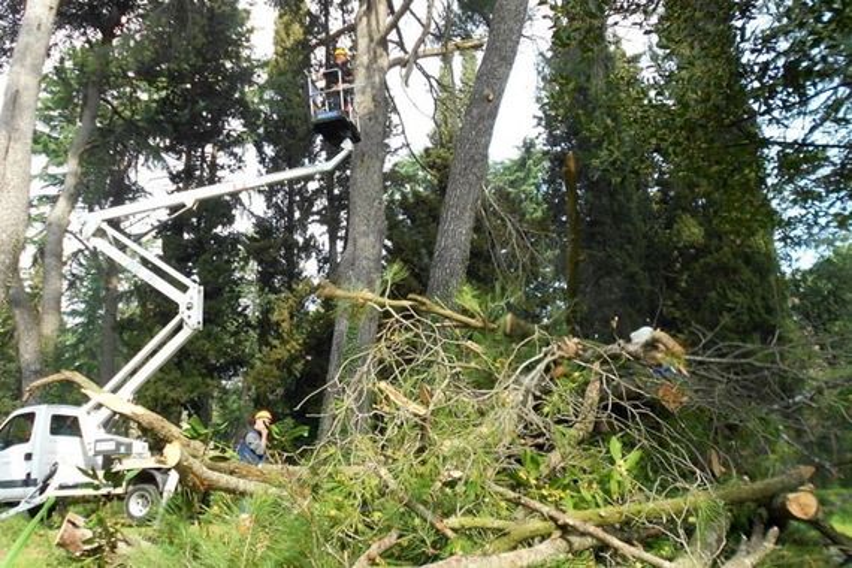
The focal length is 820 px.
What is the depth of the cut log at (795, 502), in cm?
367.0
